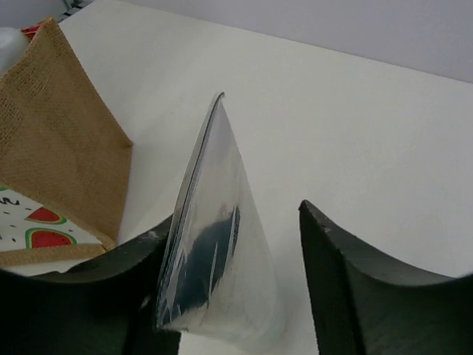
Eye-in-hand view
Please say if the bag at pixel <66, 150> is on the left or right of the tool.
Left
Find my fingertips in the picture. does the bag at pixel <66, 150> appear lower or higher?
Higher
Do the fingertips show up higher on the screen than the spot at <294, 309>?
Yes
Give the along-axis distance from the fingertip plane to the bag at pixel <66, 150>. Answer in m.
0.086 meters
